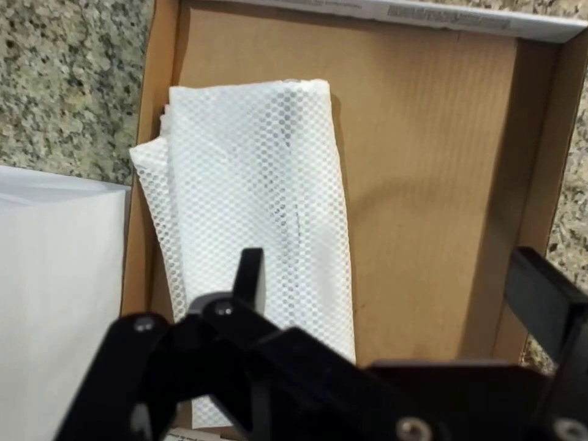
[request] Which of these two is further from the camera: the spot at pixel (x=119, y=185), the spot at pixel (x=528, y=373)?
[reply] The spot at pixel (x=119, y=185).
[request] If I drew a straight line from the spot at pixel (x=257, y=404) to the spot at pixel (x=533, y=224), how long would it be in cm?
[reply] Around 32.9 centimetres.
[request] Which lies at a shorter distance from the camera: the spot at pixel (x=461, y=264) or the spot at pixel (x=257, y=404)?
[reply] The spot at pixel (x=257, y=404).
[request] i need the depth for the spot at pixel (x=253, y=331)
(Unit: cm)
[reply] Around 10.5 centimetres.
[request] What's the camera's distance to the spot at pixel (x=274, y=177) in cm?
[reply] Around 35.9 centimetres.
